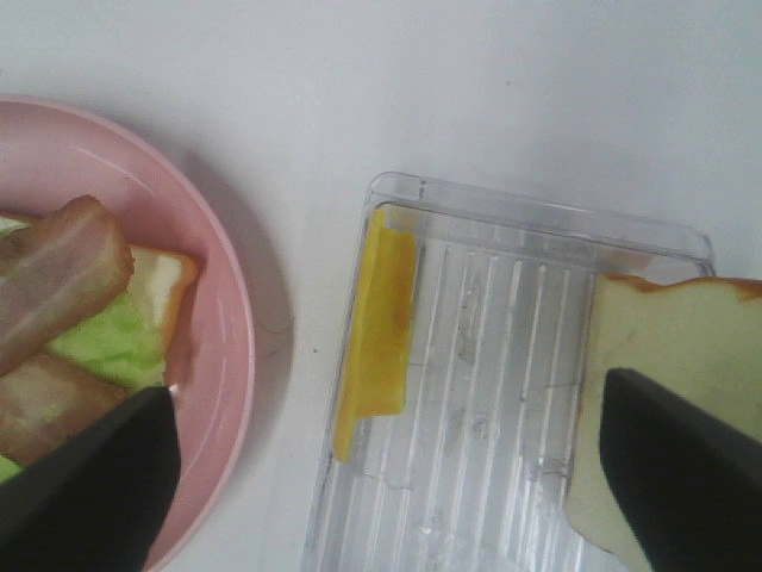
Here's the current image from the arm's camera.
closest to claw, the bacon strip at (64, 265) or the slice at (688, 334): slice
